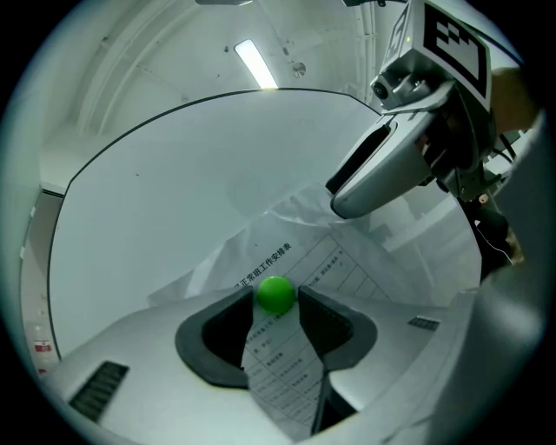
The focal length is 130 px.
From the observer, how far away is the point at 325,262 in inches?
4.51

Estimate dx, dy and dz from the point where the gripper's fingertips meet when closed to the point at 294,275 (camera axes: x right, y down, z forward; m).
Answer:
(0.007, -0.006, -0.002)

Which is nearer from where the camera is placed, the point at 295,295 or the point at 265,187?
the point at 295,295

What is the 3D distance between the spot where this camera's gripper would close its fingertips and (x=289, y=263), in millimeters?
17

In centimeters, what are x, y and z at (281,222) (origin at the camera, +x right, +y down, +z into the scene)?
(0.4, 0.1, 12.8)

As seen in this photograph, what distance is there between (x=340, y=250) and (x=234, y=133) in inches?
9.12

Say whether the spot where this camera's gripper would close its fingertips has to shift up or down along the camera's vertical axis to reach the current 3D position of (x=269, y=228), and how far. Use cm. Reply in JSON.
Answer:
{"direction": "up", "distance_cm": 4.7}

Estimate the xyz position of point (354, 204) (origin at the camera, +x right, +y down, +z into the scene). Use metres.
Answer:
(0.057, -0.013, 0.088)

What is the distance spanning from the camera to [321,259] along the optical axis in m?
0.115

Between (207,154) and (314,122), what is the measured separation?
0.219 metres

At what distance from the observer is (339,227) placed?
0.130 m

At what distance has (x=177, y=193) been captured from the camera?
0.438 ft

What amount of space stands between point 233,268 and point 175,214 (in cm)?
9.0

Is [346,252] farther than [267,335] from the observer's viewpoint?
Yes

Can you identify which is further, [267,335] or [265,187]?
[265,187]

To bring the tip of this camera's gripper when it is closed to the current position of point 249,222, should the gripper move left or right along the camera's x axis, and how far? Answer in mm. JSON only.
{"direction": "left", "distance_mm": 35}

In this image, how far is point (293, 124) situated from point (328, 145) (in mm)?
81

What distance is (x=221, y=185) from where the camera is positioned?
14.2cm

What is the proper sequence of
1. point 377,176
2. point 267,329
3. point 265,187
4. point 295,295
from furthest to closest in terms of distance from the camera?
1. point 265,187
2. point 295,295
3. point 267,329
4. point 377,176

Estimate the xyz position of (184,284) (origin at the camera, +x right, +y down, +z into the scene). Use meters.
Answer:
(-0.083, 0.057, 0.097)

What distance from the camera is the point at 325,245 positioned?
12.1 cm

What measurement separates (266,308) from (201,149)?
0.220m

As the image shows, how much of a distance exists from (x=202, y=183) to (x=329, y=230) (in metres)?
0.153

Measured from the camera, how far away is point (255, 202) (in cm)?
13.7

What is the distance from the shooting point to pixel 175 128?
195 millimetres

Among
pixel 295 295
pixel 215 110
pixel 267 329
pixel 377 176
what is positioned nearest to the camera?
pixel 377 176

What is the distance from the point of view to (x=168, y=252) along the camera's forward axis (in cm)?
10.6
